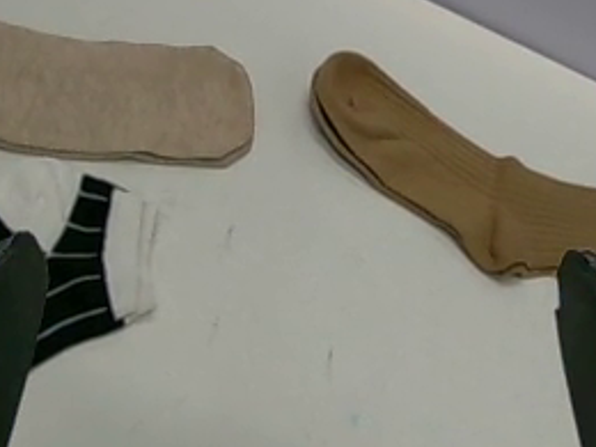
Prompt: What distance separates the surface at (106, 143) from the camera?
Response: 49 centimetres

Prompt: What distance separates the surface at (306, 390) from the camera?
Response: 47 centimetres

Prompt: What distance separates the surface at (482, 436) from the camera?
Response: 49 centimetres

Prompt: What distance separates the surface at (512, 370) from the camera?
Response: 52 centimetres

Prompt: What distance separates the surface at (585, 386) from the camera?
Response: 13 centimetres

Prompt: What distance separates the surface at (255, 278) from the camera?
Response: 49 centimetres

